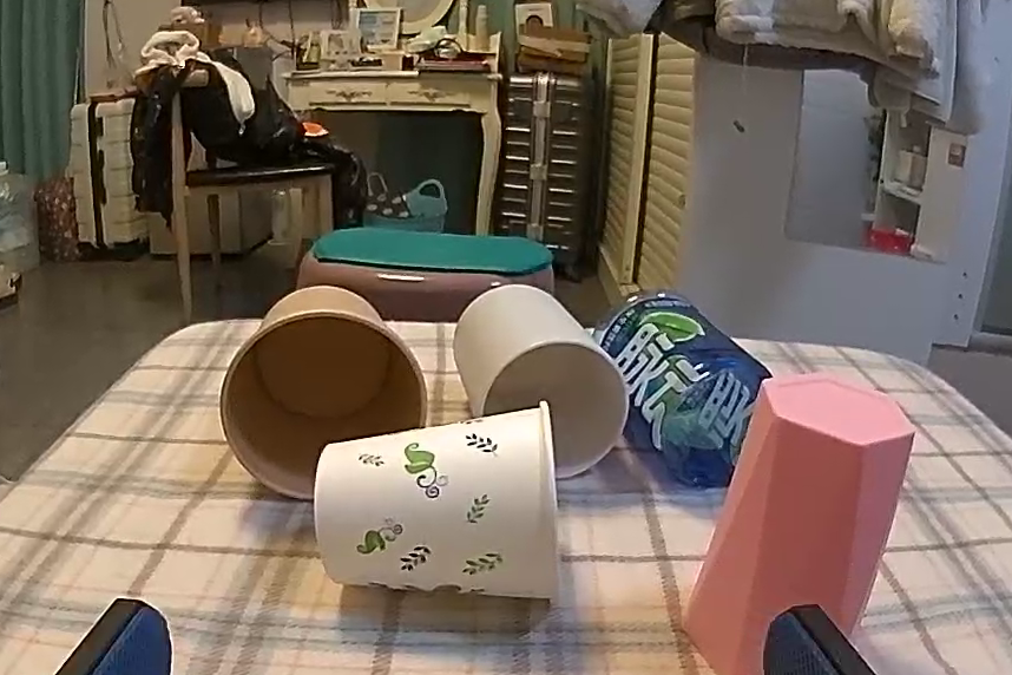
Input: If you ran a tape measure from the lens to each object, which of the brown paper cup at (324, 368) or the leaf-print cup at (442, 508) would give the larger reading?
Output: the brown paper cup
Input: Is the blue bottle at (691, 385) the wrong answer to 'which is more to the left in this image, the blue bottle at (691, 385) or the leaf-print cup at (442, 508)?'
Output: yes
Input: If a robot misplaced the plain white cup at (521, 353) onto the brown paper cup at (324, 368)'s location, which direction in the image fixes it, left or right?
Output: right
